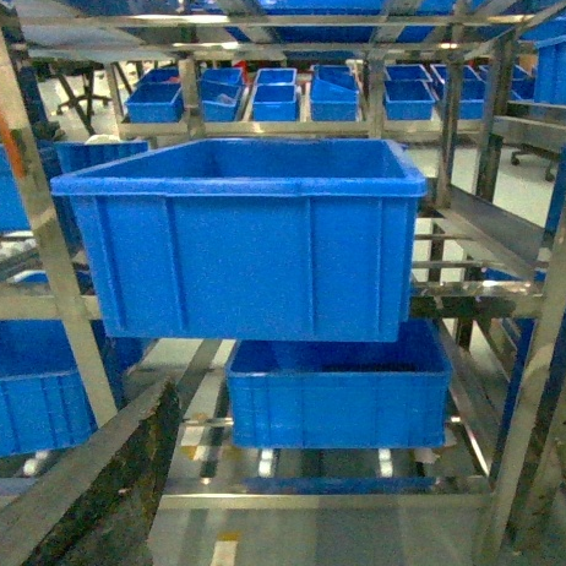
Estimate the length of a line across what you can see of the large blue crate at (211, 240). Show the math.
Physical size: about 32.0 cm
Opposite edges: (85, 240), (412, 240)
Size in the image = 412 - 85 = 327 px
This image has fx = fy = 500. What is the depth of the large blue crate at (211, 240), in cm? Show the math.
Distance from the camera = focal length * physical size / size in the image = 500 * 32.0 / 327 = 48.9 cm
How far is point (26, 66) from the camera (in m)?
0.56
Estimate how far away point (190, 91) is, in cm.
118.4
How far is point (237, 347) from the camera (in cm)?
100.9
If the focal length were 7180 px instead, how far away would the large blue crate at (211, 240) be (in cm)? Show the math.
Distance from the camera = focal length * physical size / size in the image = 7180 * 32.0 / 327 = 702.6 cm
